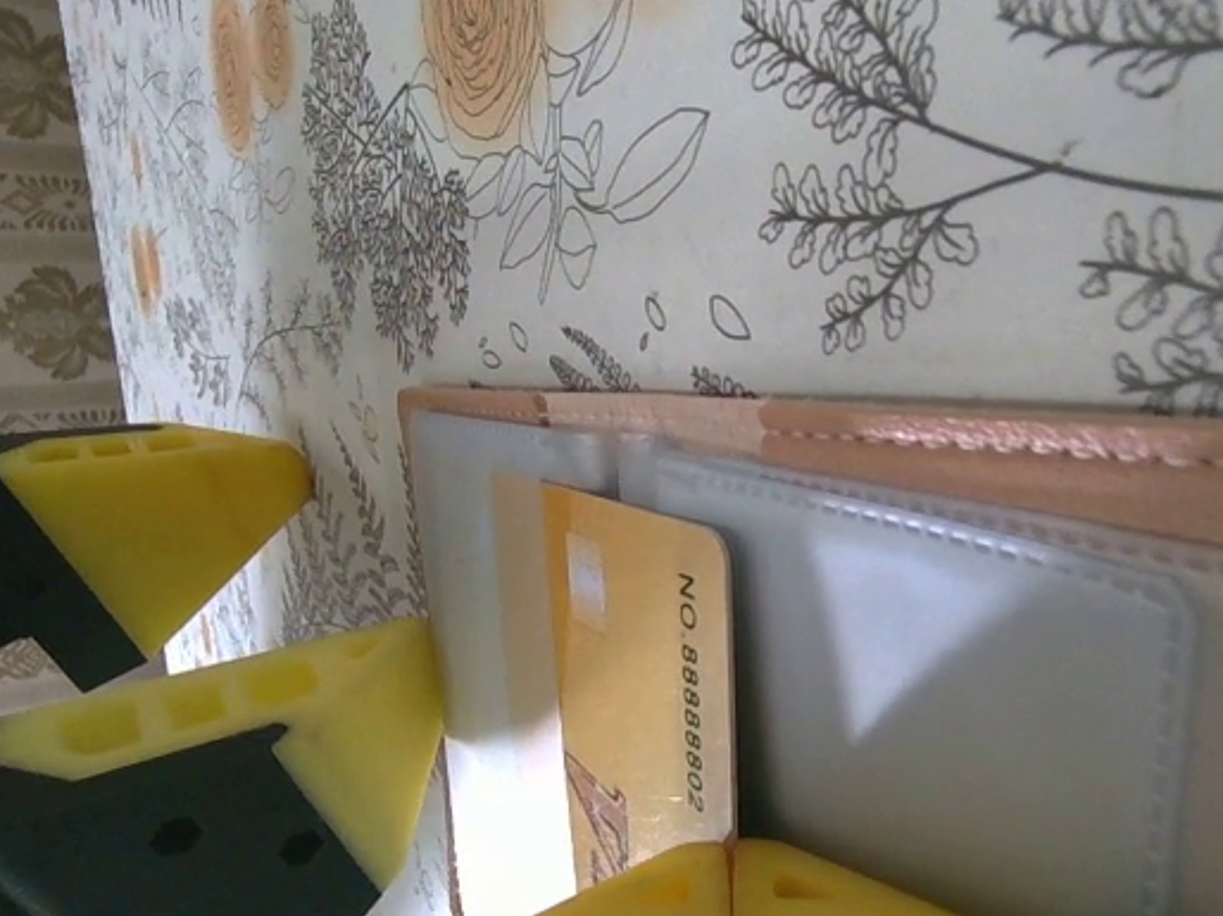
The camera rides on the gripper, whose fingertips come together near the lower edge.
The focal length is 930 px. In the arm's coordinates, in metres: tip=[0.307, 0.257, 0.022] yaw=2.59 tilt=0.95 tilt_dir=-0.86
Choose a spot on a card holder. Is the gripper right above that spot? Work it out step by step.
Card holder: at (1021, 681)
Spot straight below the gripper: (790, 862)
Error right in the picture ≈ 0.027 m
Error up in the picture ≈ 0.028 m
Picture right, in the arm's axes = (cos(yaw), sin(yaw)) = (cos(2.59), sin(2.59)) = (-0.852, 0.524)
Picture up, in the arm's axes = (-sin(yaw), cos(yaw)) = (-0.524, -0.852)
Move = error right · picture right + error up · picture up = 0.027 · (-0.852, 0.524) + 0.028 · (-0.524, -0.852) = (-0.038, -0.010) m
Goal = tip + move = (0.307, 0.257) + (-0.038, -0.010) = (0.269, 0.247) m
Distance to move = √((-0.038)² + (-0.010)²) = 0.039 m
Lined up (within 0.02 m)? 0.039 ≥ 0.02, so no
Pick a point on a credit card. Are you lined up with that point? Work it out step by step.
Credit card: at (643, 655)
Spot straight below the gripper: (790, 862)
Error right in the picture ≈ -0.020 m
Error up in the picture ≈ 0.019 m
Picture right, in the arm's axes = (cos(yaw), sin(yaw)) = (cos(2.59), sin(2.59)) = (-0.852, 0.524)
Picture up, in the arm's axes = (-sin(yaw), cos(yaw)) = (-0.524, -0.852)
Move = error right · picture right + error up · picture up = -0.020 · (-0.852, 0.524) + 0.019 · (-0.524, -0.852) = (0.007, -0.027) m
Goal = tip + move = (0.307, 0.257) + (0.007, -0.027) = (0.314, 0.230) m
Distance to move = √(0.007² + (-0.027)²) = 0.028 m
Lined up (within 0.02 m)? 0.028 ≥ 0.02, so no
